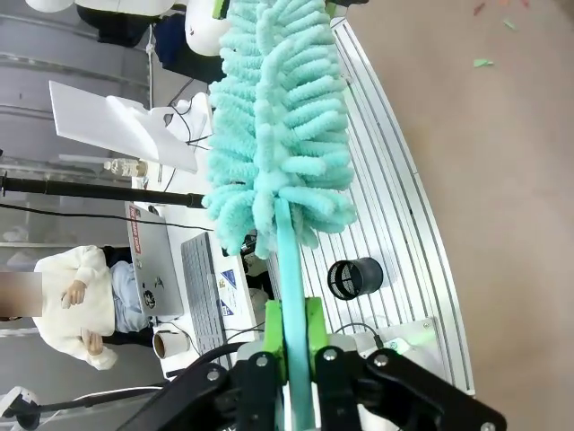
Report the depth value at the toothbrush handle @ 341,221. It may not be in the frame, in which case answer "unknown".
unknown
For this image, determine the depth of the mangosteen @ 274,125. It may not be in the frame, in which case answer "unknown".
unknown
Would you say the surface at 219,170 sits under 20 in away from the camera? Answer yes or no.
yes
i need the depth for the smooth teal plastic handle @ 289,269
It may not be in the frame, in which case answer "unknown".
5.9 in
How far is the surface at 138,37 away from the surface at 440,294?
110.1 in
